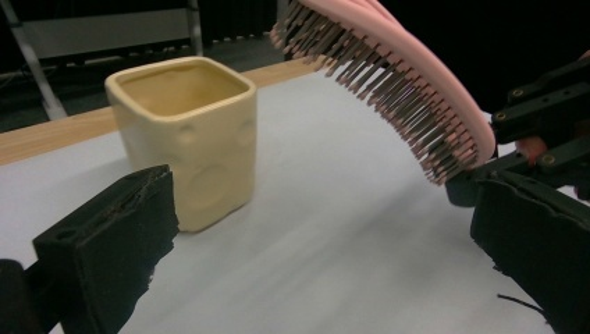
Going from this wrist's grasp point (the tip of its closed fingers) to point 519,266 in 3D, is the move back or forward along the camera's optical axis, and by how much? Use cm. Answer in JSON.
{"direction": "back", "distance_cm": 4.1}

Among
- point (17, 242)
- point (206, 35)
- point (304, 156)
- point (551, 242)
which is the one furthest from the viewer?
point (206, 35)

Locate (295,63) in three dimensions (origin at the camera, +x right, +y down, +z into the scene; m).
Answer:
(0.001, -0.208, 0.603)

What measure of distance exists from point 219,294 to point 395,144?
275 mm

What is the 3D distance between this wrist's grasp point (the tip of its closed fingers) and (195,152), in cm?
11.0

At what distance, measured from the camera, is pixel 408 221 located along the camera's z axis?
0.926 ft

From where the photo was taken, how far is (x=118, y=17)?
1.410m

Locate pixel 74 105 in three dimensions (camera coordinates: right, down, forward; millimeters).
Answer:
(-1083, -306, 1471)

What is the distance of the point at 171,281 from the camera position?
0.215 m

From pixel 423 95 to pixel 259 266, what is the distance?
16.9 centimetres

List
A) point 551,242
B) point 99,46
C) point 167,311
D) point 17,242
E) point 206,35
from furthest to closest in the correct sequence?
point 206,35 → point 99,46 → point 17,242 → point 167,311 → point 551,242

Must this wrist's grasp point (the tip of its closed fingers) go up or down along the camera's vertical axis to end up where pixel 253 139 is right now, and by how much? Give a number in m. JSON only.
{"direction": "up", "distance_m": 0.029}

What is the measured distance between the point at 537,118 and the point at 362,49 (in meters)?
0.124

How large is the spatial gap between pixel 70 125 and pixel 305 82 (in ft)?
1.086

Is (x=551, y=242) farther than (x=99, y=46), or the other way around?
(x=99, y=46)

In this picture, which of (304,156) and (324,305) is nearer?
(324,305)

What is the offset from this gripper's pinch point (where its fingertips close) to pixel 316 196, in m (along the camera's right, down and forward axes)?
(0.011, 0.021, 0.182)

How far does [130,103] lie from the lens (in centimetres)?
18.2

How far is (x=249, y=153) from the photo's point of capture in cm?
23.7

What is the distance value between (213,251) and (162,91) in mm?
134

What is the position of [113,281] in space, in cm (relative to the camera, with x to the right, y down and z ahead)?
(-3.8, 2.4, 6.3)

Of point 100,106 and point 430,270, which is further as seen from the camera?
point 100,106

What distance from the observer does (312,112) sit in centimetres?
42.2

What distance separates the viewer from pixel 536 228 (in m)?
0.068

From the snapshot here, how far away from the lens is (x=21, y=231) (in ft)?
0.762

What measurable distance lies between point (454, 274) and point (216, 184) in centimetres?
20.2

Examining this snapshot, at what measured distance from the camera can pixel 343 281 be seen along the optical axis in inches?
8.99
